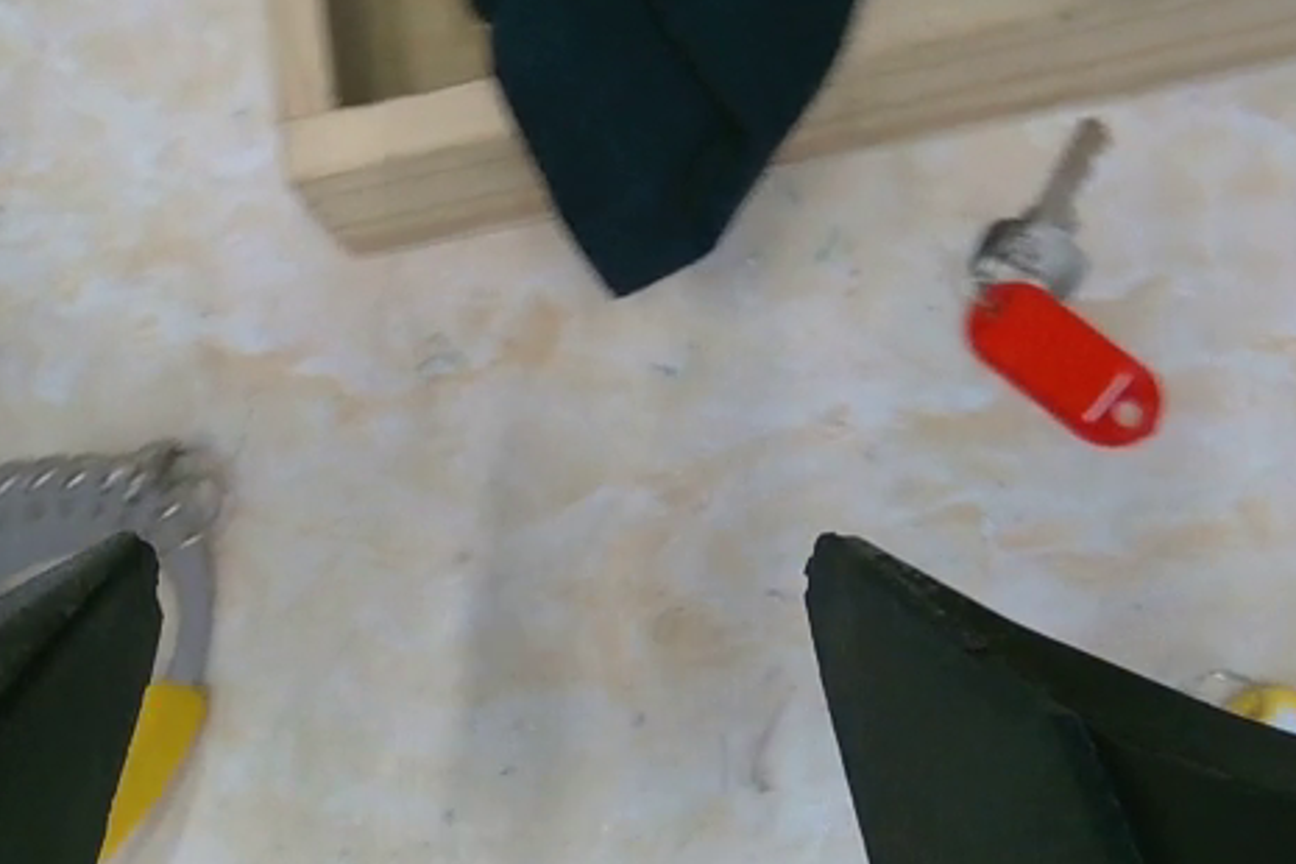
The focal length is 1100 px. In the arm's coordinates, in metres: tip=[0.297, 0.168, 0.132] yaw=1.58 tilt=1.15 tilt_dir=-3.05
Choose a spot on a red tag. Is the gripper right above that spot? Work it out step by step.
Red tag: pixel (1029, 338)
Where the gripper would land: (584, 621)
Error right in the image ≈ 0.107 m
Error up in the image ≈ 0.064 m
Image right, in the arm's axes = (cos(yaw), sin(yaw)) = (cos(1.58), sin(1.58)) = (-0.009, 1.000)
Image up, in the arm's axes = (-sin(yaw), cos(yaw)) = (-1.000, -0.009)
Move = error right * image right + error up * image up = 0.107 * (-0.009, 1.000) + 0.064 * (-1.000, -0.009) = (-0.065, 0.106) m
Goal = tip + move = (0.297, 0.168) + (-0.065, 0.106) = (0.232, 0.274) m
Distance to move = sqrt((-0.065)^2 + 0.106^2) = 0.124 m
Lined up (within 0.02 m)? 0.124 >= 0.02, so no
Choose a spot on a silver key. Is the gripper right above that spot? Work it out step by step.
Silver key: pixel (1035, 243)
Where the gripper would land: (584, 621)
Error right in the image ≈ 0.111 m
Error up in the image ≈ 0.089 m
Image right, in the arm's axes = (cos(yaw), sin(yaw)) = (cos(1.58), sin(1.58)) = (-0.009, 1.000)
Image up, in the arm's axes = (-sin(yaw), cos(yaw)) = (-1.000, -0.009)
Move = error right * image right + error up * image up = 0.111 * (-0.009, 1.000) + 0.089 * (-1.000, -0.009) = (-0.090, 0.110) m
Goal = tip + move = (0.297, 0.168) + (-0.090, 0.110) = (0.207, 0.278) m
Distance to move = sqrt((-0.090)^2 + 0.110^2) = 0.142 m
Lined up (within 0.02 m)? 0.142 >= 0.02, so no
